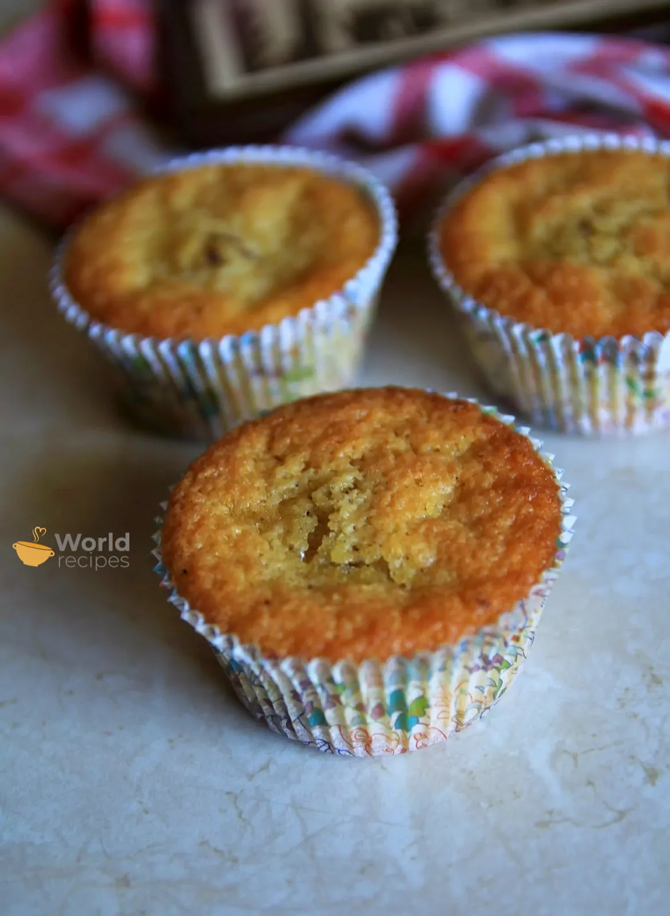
What's the range from the camera to the floral patterned cupcake liner @ 387,683 in inches?
9.3 in.
Width of the floral patterned cupcake liner @ 387,683 please. I need it in inches.
2.4 in.
What would you say the width of the muffin @ 368,563 is in inches?
2.7 in.
Guess how far the muffin @ 368,563 is from the lens. I need it in inches.
9.7 in.
